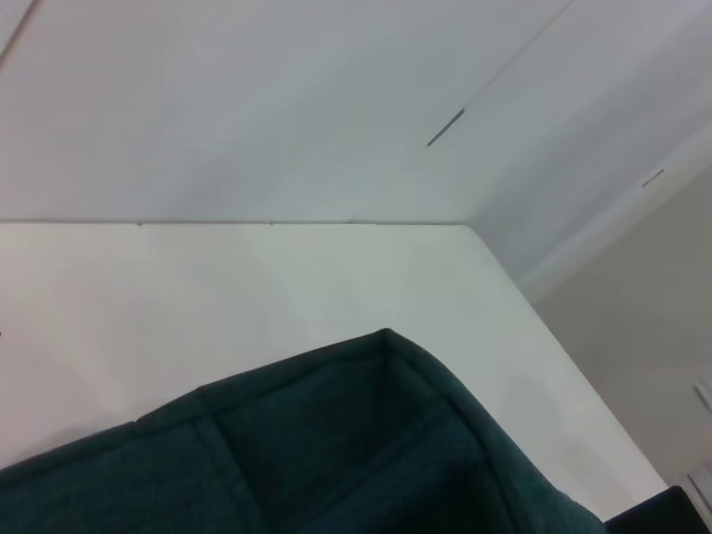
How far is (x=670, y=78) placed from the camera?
830mm

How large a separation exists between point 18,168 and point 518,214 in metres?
0.676

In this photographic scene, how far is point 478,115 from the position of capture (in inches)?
25.13

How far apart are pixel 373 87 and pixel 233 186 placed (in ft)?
0.372

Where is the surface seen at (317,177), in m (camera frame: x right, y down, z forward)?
(-0.029, -0.067, 0.576)

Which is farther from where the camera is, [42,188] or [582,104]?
[582,104]

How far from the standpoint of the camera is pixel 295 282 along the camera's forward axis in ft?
1.881

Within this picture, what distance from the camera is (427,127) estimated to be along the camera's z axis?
0.604 metres

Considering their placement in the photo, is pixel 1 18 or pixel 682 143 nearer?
pixel 1 18

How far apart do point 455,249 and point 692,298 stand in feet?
2.452

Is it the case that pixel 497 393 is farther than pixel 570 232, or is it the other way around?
pixel 570 232

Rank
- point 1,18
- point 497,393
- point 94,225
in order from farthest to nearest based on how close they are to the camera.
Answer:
1. point 497,393
2. point 94,225
3. point 1,18

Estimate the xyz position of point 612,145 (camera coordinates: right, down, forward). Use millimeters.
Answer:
(305, -145, 926)

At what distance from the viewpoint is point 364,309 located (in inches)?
24.25

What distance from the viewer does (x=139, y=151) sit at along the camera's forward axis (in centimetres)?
43.0

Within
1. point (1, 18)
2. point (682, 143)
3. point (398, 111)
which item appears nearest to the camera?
point (1, 18)

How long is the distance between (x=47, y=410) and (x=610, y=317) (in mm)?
1268

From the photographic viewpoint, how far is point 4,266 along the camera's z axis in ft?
1.308

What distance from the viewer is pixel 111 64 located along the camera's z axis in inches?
14.28

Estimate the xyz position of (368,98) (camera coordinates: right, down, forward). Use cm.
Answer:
(0.8, -11.2, 51.6)

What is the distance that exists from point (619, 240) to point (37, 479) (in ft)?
4.276

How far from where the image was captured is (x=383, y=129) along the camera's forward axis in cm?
56.6

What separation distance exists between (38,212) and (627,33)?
1.618 feet
